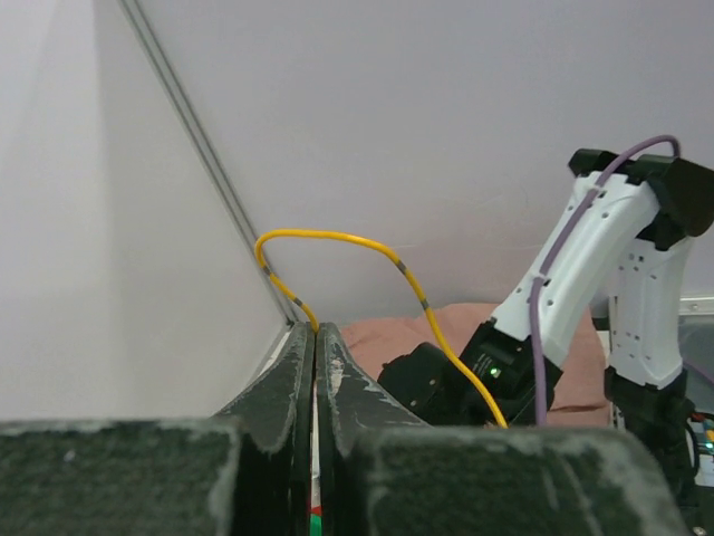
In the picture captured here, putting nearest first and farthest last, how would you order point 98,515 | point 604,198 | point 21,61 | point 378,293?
point 98,515 < point 604,198 < point 21,61 < point 378,293

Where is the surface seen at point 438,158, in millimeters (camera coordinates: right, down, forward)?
(146, -198, 882)

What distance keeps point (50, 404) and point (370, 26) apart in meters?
0.781

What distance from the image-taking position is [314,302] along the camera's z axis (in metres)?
1.210

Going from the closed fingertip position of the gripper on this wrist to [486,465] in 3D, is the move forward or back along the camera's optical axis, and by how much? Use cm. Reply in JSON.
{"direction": "back", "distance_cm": 11.6}

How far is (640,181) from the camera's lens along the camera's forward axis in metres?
0.447

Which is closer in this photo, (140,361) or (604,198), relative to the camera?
(604,198)

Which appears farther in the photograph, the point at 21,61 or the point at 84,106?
the point at 84,106

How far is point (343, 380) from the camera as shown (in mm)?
95

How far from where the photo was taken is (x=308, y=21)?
80.9 cm

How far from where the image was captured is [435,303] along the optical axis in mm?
1083

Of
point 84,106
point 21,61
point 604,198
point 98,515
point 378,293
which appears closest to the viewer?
point 98,515

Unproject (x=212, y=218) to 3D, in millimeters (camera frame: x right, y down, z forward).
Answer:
(-320, -110, 1046)

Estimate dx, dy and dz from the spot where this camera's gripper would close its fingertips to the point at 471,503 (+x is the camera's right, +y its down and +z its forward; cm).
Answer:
(2.0, -0.4, -11.8)

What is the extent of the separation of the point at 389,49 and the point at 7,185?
631 mm

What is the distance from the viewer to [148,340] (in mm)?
872

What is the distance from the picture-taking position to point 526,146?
32.34 inches

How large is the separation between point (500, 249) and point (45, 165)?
814 millimetres

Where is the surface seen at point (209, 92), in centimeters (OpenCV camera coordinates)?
(-29.8, -35.3, 95.0)

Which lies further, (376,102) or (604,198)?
(376,102)

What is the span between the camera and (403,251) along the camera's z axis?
1.031 meters

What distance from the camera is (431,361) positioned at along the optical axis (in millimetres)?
389

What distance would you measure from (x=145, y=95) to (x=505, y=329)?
822 mm

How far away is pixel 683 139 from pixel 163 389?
0.959m

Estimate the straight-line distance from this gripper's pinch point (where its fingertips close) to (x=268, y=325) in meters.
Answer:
1.065

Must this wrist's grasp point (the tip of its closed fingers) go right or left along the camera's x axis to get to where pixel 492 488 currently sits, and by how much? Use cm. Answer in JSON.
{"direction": "right", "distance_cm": 2.1}

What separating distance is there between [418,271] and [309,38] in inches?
19.93
